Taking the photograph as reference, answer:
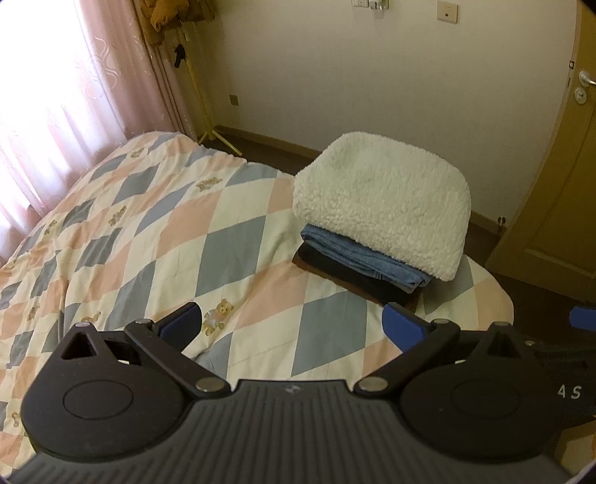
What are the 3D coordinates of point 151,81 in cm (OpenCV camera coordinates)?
(-89.7, -98.8, 139.6)

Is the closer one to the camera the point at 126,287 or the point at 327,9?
the point at 126,287

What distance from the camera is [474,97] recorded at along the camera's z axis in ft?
2.983

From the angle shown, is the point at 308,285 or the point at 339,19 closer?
the point at 308,285

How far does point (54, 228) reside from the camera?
75.1 centimetres

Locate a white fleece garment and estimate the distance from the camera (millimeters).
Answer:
(380, 201), 392 millimeters

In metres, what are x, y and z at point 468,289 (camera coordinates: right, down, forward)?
(0.358, 0.108, 0.483)

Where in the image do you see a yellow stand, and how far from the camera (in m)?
[209, 123], 1.936 m

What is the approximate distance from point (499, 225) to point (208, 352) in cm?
147.7

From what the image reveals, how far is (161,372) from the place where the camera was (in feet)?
0.222

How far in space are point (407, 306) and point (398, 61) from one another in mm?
1118

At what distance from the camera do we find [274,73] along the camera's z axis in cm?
148.2

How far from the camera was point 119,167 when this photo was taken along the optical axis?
3.076 ft

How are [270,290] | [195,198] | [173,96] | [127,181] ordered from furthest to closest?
[173,96], [127,181], [195,198], [270,290]

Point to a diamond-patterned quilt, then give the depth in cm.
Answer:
(149, 231), 63.5 cm

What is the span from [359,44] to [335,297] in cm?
119.6

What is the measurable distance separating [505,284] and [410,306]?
39.25 inches

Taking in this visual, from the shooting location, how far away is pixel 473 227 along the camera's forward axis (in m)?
1.291

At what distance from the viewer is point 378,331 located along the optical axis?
18.33 inches

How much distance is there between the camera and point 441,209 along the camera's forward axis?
374 millimetres
